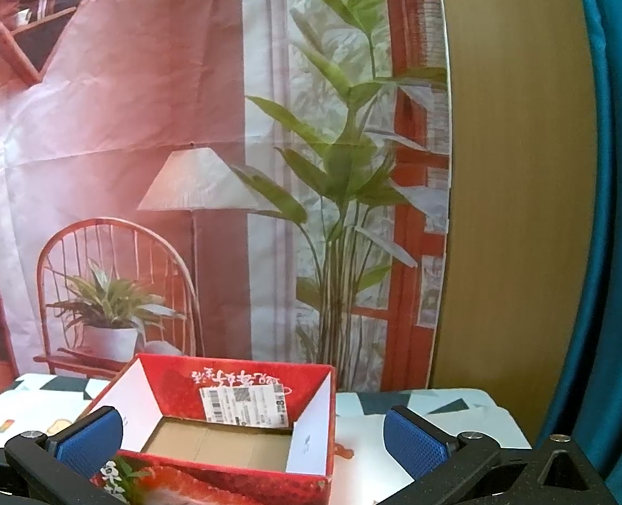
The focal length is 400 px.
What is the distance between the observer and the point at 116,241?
2.525 ft

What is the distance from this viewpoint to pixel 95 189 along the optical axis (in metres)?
0.745

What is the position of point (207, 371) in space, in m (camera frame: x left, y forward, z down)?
(0.150, 0.560, 0.174)

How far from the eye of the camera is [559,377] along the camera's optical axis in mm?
628

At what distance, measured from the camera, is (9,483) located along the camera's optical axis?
0.198 feet

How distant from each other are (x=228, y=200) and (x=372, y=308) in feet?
1.144

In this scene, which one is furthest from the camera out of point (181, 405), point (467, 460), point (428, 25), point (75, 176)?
point (75, 176)

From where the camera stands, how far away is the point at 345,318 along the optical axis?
0.803 meters

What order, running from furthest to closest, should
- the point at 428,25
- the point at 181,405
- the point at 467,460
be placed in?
the point at 428,25 > the point at 181,405 > the point at 467,460

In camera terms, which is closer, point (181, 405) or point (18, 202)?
point (181, 405)

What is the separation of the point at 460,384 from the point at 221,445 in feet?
1.704

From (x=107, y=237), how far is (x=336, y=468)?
0.631 m

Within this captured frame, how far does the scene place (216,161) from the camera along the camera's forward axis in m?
0.737

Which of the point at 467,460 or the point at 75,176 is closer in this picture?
the point at 467,460

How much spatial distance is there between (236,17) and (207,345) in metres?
0.681

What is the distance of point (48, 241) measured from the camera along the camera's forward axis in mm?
766

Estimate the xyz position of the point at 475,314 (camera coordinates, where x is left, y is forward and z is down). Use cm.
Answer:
(-32.9, 75.1, 11.2)

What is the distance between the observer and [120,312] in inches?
31.73

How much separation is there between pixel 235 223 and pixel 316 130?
0.768 feet

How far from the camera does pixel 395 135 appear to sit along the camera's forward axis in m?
0.724

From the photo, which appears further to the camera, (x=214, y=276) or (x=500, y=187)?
(x=214, y=276)

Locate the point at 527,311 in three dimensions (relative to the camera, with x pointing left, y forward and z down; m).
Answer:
(-0.414, 0.681, 0.094)

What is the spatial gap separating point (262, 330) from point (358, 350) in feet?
0.669
